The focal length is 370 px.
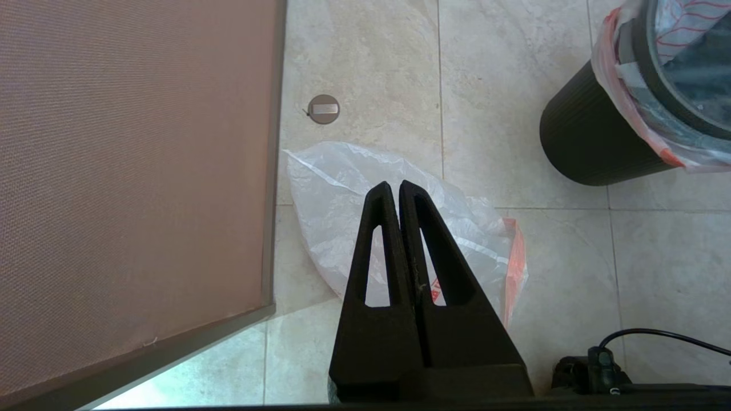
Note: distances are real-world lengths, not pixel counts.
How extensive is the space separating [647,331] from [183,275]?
741 millimetres

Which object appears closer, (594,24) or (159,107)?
(159,107)

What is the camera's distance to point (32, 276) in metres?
0.208

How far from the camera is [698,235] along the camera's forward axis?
2.214ft

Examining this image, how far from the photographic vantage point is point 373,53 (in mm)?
735

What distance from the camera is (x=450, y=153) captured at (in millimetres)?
698

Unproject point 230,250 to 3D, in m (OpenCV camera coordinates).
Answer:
(-0.164, 0.050, 0.457)

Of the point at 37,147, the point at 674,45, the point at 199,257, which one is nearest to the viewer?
the point at 37,147

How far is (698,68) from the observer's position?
0.552 metres

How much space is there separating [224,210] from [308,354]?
0.307 m

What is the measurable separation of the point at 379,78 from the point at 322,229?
0.357 m

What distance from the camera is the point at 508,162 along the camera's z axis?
27.48 inches

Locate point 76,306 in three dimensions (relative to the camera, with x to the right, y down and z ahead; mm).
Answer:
(-181, 61, 234)

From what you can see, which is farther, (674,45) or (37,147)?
(674,45)

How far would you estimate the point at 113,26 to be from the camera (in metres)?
0.260

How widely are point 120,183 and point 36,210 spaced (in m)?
0.062

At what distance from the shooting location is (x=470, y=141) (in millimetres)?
705

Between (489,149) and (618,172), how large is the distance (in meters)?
0.211

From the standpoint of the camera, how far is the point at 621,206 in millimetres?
684

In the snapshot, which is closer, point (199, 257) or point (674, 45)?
point (199, 257)

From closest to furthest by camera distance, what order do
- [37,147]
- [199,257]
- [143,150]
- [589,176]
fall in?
[37,147] → [143,150] → [199,257] → [589,176]

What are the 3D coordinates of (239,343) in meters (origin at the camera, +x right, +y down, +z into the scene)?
(-0.209, 0.225, 0.624)

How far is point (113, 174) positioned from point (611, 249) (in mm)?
750
